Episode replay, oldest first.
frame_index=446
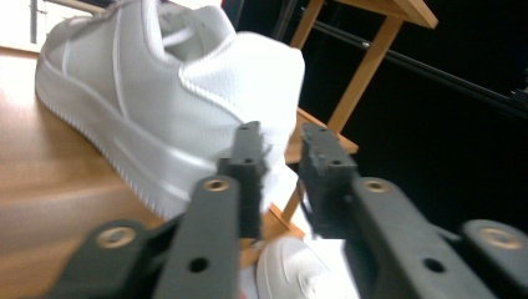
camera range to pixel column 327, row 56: 132.1 cm
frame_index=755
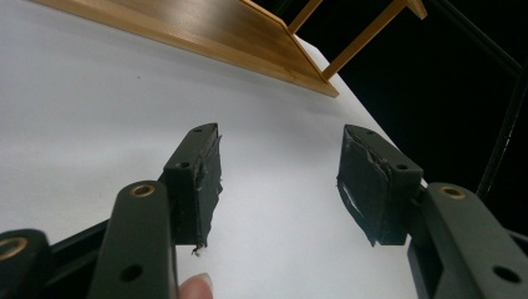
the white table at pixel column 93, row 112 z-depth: 15.2 cm
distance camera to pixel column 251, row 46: 37.6 cm
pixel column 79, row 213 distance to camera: 11.6 cm
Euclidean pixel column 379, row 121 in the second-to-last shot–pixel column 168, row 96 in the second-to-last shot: 118.5 cm
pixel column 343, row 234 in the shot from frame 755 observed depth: 24.2 cm
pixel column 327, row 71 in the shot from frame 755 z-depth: 52.9 cm
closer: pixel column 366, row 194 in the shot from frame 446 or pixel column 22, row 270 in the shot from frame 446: pixel column 366, row 194 in the shot from frame 446
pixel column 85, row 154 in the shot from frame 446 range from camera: 16.5 cm
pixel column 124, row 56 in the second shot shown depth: 19.8 cm
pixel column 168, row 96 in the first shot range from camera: 11.6 cm
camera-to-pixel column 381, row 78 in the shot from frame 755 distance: 123.5 cm
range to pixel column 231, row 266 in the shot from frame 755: 14.9 cm
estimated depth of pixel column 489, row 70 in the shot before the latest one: 93.5 cm
